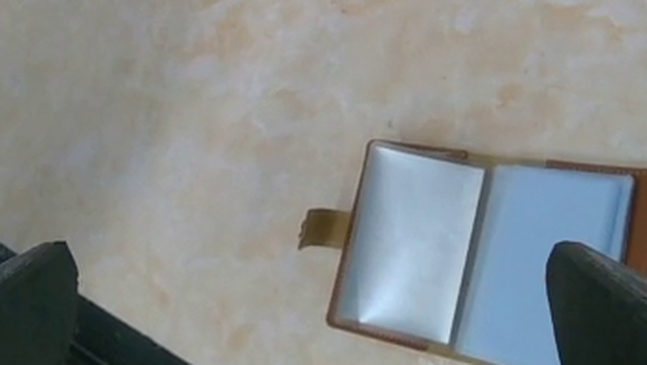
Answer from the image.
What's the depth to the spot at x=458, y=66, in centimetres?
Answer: About 43.6 centimetres.
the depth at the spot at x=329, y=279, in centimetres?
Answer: It's roughly 45.3 centimetres from the lens.
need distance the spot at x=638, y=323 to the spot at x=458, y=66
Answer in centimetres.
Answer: Best guess: 34.2 centimetres.
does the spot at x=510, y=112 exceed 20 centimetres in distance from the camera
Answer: yep
